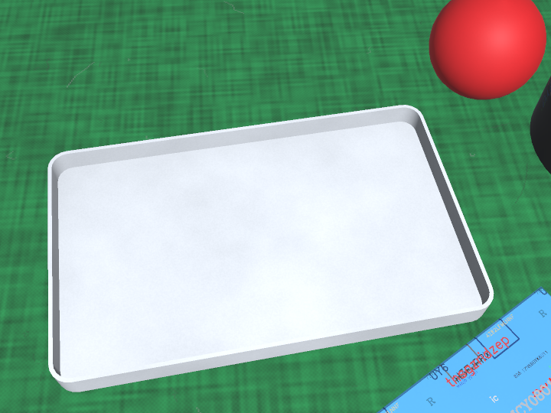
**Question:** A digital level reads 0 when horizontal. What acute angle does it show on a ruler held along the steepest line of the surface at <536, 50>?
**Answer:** around 64 deg

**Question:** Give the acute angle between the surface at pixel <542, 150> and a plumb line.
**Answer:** around 2 deg

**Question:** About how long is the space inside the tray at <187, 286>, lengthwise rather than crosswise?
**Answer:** around 0.18m

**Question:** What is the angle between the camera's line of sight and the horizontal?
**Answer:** around 58 deg

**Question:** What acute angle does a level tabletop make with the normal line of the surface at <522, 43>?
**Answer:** around 40 deg

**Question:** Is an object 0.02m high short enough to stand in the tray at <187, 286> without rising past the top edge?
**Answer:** no

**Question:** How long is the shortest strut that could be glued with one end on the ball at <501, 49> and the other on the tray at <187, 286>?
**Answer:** around 0.02m

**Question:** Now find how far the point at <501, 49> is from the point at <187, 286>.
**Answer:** around 0.18m

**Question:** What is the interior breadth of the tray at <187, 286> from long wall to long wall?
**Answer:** around 0.11m

